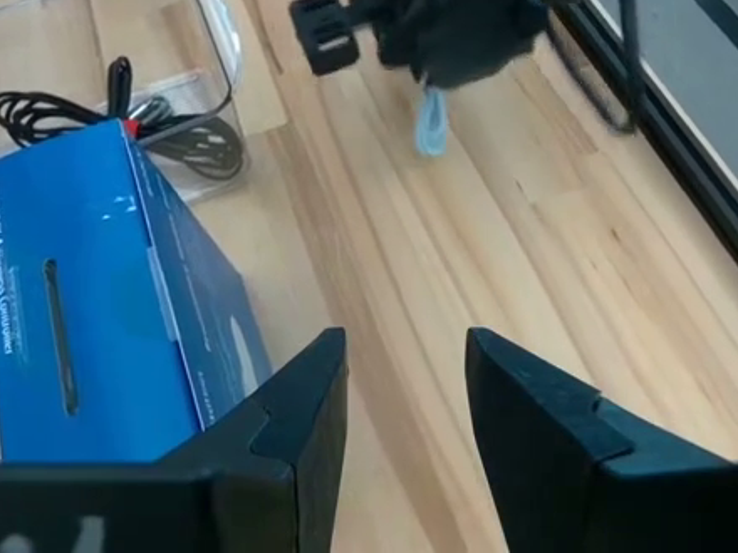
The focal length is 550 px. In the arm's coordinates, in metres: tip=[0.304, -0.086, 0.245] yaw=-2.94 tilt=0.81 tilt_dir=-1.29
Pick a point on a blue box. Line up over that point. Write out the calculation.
Blue box: pixel (128, 349)
Going straight down, the gripper lands at: (413, 464)
Error right in the picture: about -0.095 m
Error up in the picture: about 0.020 m
Picture right, in the arm's axes = (cos(yaw), sin(yaw)) = (cos(-2.94), sin(-2.94)) = (-0.980, -0.200)
Picture up, in the arm's axes = (-sin(yaw), cos(yaw)) = (0.200, -0.980)
Move = error right * picture right + error up * picture up = -0.095 * (-0.980, -0.200) + 0.020 * (0.200, -0.980) = (0.097, -0.001) m
Target = tip + move = (0.304, -0.086) + (0.097, -0.001) = (0.401, -0.087) m
Distance to move = sqrt(0.097^2 + (-0.001)^2) = 0.097 m
Lined up before the move (within 0.02 m)? 0.097 >= 0.02, so no
